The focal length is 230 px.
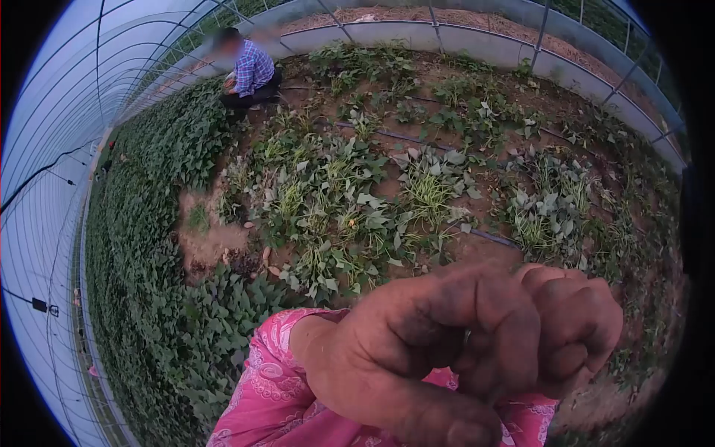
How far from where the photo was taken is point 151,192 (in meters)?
1.99

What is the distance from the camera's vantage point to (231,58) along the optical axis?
182.9cm

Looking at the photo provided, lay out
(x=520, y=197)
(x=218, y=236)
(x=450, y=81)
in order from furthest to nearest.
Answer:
(x=218, y=236), (x=450, y=81), (x=520, y=197)

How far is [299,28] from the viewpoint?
6.963 ft

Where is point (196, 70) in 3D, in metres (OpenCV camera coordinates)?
(-2.284, -2.275, 2.285)

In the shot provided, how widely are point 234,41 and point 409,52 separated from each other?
1770mm

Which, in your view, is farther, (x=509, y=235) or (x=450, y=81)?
(x=450, y=81)

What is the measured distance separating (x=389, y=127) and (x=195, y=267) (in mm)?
1780

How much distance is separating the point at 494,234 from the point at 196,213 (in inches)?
91.04

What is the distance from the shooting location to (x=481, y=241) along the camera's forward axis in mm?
1051

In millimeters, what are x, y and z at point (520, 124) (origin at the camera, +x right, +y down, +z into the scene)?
(1027, -583, 996)

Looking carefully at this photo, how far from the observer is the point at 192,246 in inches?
66.60

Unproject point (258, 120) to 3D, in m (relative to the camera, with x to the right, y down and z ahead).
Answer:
(-0.834, -0.932, 1.829)

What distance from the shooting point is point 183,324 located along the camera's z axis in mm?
1291

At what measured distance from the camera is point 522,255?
89.4cm

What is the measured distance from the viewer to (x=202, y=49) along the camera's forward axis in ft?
6.16

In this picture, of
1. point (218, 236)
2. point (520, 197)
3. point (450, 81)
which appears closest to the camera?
point (520, 197)

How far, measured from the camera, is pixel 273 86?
154.9cm

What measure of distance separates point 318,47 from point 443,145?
1.43 meters

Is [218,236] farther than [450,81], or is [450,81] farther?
[218,236]

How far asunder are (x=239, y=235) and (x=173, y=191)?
1.22 m

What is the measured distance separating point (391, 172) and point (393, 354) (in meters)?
1.28
